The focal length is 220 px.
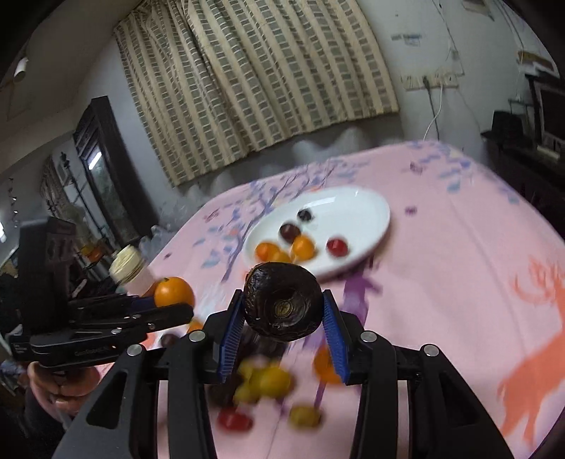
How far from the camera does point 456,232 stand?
0.236 meters

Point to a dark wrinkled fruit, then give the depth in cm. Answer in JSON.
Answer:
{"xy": [283, 300], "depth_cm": 10.4}

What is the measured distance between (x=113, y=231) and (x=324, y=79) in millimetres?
2022

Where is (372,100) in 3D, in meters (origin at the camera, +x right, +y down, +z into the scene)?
(0.395, -0.627, 0.767)

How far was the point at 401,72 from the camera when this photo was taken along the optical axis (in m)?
0.708

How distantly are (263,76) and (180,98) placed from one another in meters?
0.542

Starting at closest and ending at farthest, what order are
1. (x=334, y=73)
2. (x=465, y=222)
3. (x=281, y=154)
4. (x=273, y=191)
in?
(x=465, y=222)
(x=273, y=191)
(x=334, y=73)
(x=281, y=154)

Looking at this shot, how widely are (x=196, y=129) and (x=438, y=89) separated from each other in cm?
129.3

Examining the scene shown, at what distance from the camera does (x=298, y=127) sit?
3.245 ft

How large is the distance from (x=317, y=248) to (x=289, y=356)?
18.0cm

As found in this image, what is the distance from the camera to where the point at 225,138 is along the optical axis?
3.069 feet

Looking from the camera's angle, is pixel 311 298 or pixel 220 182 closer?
pixel 311 298

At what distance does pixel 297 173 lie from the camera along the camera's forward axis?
26.93 inches

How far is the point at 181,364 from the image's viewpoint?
5.8 centimetres

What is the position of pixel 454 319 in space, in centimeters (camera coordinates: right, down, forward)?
(16.9, 7.8, 15.5)

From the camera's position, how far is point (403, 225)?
0.304 metres

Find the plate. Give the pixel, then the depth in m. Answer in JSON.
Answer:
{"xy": [367, 212], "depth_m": 0.355}

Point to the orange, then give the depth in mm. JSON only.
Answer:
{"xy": [174, 291], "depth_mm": 163}

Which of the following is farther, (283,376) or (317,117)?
(317,117)

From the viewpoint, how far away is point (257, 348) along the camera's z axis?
209mm

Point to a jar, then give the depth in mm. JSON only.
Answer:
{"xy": [129, 268], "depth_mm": 361}
